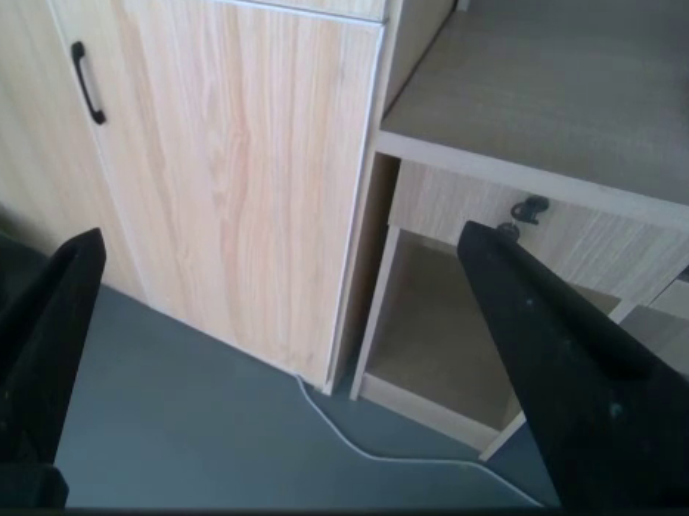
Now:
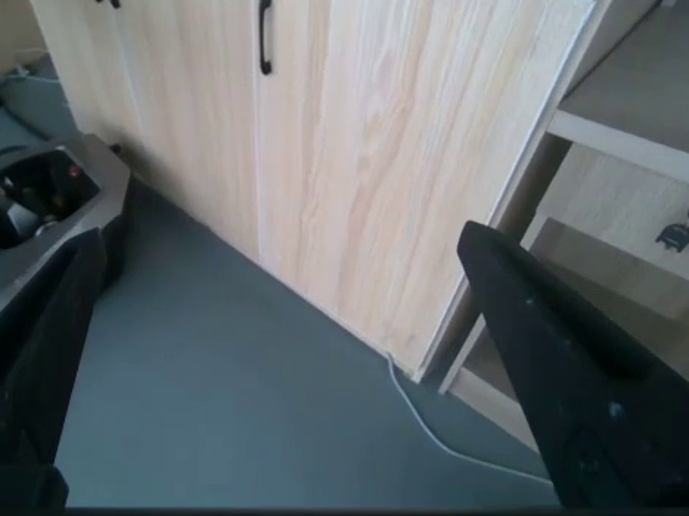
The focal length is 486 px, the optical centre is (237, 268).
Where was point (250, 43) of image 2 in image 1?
[76, 94]
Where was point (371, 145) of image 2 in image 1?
[221, 181]
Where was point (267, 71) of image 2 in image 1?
[101, 120]
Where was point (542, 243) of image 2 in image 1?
[401, 253]
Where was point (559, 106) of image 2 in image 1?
[381, 127]
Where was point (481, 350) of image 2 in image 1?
[376, 355]
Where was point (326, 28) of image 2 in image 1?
[146, 72]
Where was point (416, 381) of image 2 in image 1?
[327, 393]
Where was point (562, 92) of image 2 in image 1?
[380, 113]
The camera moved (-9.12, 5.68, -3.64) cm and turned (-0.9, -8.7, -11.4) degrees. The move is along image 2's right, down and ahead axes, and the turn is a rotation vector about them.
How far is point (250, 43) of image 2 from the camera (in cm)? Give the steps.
In image 1: (76, 94)
Lens distortion: small
Without the rotation = (76, 94) rotated by (0.9, 8.7, 11.4) degrees = (190, 71)
Shift in x = 190 - 250 = -60 px
Pixels from centre = 190 - 237 = -47 px
Depth = (focal length * move right - pixels from centre * move ahead) / shift = (486 * (-9.12) - (-47) * (-3.64)) / (-60) = (-4432.32 - 171.08) / (-60) = -4603.4 / (-60) = 76.7 cm
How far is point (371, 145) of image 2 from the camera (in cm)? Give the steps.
In image 1: (221, 181)
Lens distortion: small
Without the rotation = (221, 181) rotated by (0.9, 8.7, 11.4) degrees = (313, 178)
Shift in x = 313 - 371 = -58 px
Pixels from centre = 313 - 237 = 76 px
Depth = (focal length * move right - pixels from centre * move ahead) / shift = (486 * (-9.12) - 76 * (-3.64)) / (-58) = (-4432.32 - (-276.64)) / (-58) = -4155.68 / (-58) = 71.6 cm
